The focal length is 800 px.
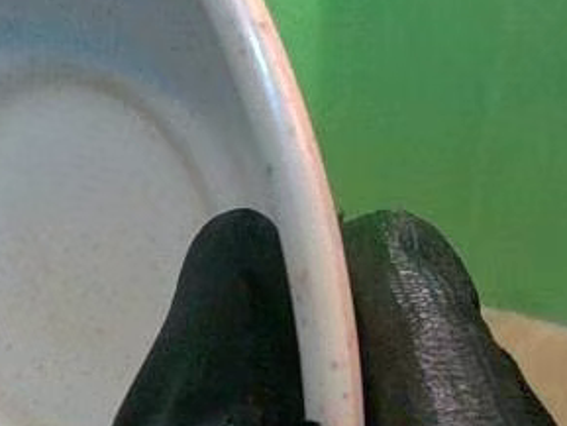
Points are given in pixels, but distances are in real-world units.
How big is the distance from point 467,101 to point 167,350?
33.6 centimetres

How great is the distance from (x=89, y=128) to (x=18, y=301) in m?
0.038

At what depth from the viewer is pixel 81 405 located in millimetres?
135

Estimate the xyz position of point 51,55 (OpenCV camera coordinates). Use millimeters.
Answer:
(-36, -24, 121)

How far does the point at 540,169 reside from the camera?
38.3 cm

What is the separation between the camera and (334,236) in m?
0.066

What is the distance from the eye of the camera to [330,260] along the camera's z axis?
6.6cm

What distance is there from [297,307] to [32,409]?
9.2cm

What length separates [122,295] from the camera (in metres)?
0.124

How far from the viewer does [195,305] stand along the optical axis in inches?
2.85

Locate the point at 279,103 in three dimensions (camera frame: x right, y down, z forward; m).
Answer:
(0.000, -0.009, 0.065)

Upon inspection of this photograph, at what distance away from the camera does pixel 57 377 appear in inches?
5.40

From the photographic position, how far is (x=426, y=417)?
63mm

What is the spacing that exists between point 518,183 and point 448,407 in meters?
0.343

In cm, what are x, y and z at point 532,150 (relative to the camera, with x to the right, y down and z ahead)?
(11.8, -3.0, 38.0)

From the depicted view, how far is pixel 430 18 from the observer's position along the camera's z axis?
377 mm

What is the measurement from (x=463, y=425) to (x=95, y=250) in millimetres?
78
